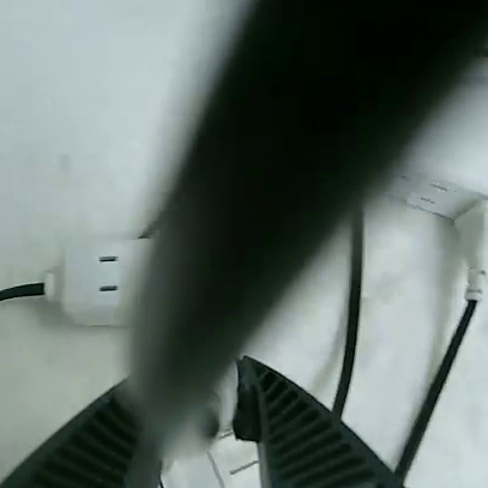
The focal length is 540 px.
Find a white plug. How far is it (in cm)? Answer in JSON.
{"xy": [95, 282], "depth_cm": 21.1}
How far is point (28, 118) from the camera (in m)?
0.23
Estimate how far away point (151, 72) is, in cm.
24.5
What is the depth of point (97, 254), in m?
0.21
